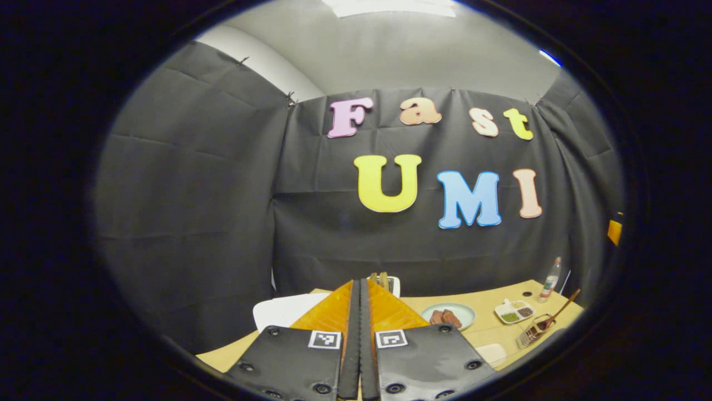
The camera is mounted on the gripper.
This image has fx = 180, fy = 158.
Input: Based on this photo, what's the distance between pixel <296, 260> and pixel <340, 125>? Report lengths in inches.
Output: 38.9
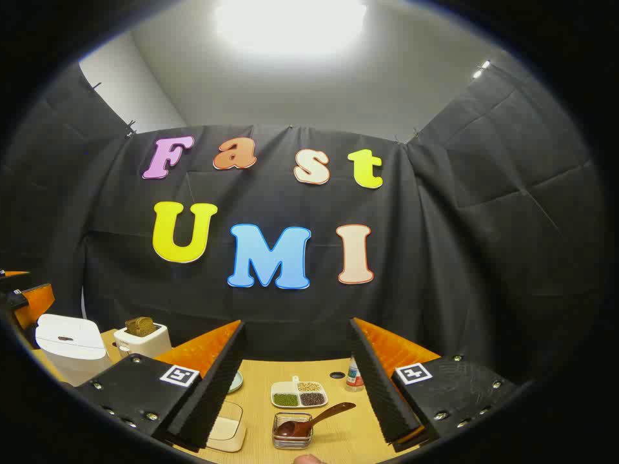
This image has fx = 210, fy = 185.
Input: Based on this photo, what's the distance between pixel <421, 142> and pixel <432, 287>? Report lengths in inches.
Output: 39.2
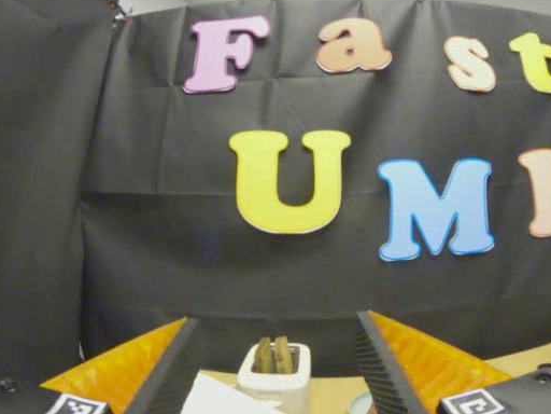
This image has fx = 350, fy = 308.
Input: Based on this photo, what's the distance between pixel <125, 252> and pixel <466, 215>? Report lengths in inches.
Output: 29.6
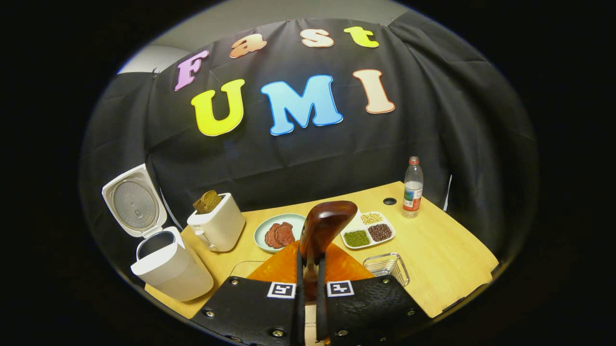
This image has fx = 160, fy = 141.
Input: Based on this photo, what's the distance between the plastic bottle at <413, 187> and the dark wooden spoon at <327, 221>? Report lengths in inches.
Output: 17.6
